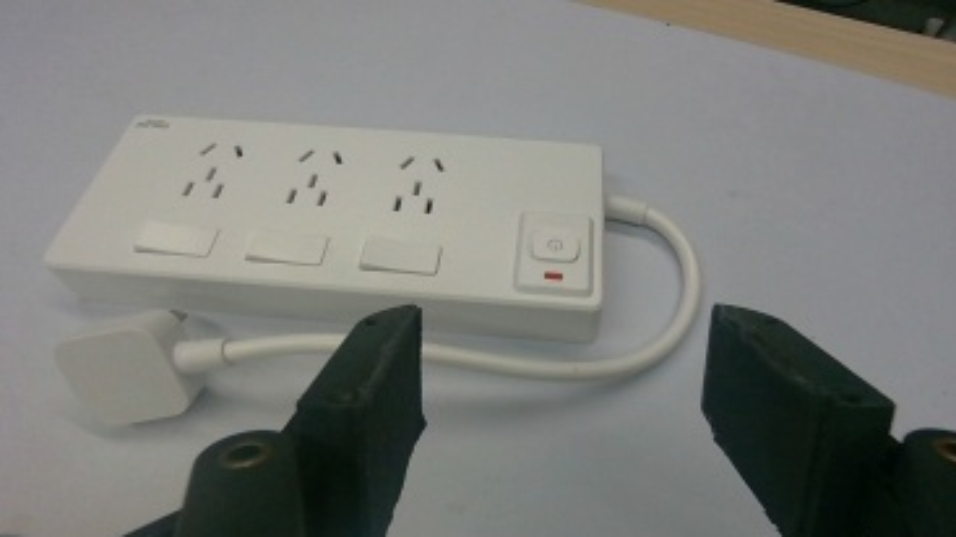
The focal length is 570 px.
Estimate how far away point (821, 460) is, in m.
0.070
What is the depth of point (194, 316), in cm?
23.0
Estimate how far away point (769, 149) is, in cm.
28.2
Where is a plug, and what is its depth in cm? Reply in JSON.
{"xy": [128, 384], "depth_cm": 19.0}
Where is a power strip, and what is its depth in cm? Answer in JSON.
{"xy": [319, 222], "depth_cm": 22.5}
